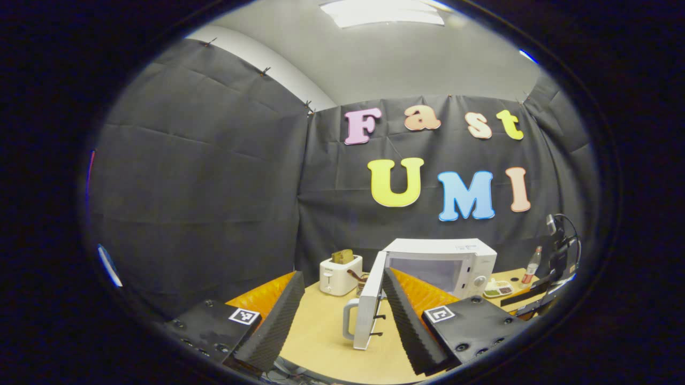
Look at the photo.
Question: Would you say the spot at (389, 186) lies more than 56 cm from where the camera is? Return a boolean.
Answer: true

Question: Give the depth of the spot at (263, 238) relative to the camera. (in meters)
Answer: 0.860

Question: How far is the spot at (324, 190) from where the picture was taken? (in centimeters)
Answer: 113.8

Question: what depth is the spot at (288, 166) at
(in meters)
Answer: 1.115

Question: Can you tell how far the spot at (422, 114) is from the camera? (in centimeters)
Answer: 99.0

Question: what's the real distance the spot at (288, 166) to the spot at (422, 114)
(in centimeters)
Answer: 104.1

